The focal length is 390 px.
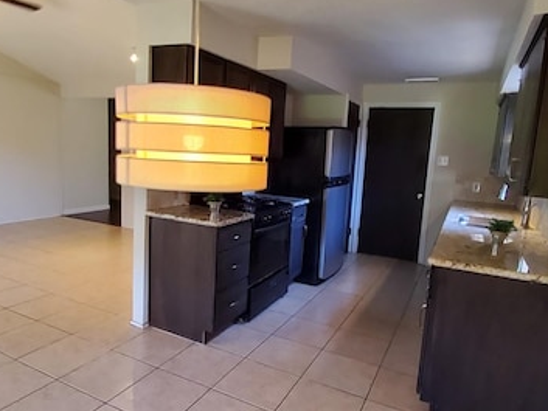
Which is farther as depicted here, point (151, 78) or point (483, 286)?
point (151, 78)

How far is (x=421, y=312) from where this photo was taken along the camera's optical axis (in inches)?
144

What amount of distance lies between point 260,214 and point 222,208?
0.31 meters

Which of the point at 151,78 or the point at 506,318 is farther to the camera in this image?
the point at 151,78

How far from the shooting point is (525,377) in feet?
6.53

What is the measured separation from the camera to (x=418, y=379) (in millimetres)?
2428

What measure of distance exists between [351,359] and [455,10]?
2447mm

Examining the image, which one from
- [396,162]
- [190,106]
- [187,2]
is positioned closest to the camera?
[190,106]

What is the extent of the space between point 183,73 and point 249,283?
170cm

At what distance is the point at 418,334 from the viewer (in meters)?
3.26

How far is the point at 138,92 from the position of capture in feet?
3.76

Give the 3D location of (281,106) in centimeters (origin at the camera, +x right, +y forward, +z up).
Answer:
(6, 406, 104)

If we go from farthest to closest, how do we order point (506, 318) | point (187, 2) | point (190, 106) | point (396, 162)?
1. point (396, 162)
2. point (187, 2)
3. point (506, 318)
4. point (190, 106)

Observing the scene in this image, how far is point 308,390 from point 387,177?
3.66 m

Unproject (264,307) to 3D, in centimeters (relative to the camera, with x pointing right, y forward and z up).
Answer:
(-10, 352, -91)

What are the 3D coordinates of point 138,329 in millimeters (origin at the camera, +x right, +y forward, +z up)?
(-1050, 2976, -950)

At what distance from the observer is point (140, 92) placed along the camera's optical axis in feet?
3.75

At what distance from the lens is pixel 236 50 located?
3125mm

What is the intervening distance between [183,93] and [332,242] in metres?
3.62

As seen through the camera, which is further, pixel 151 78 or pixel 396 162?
pixel 396 162

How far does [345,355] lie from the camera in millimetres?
2843

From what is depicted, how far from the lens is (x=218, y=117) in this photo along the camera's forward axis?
115 cm

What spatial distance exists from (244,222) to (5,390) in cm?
180
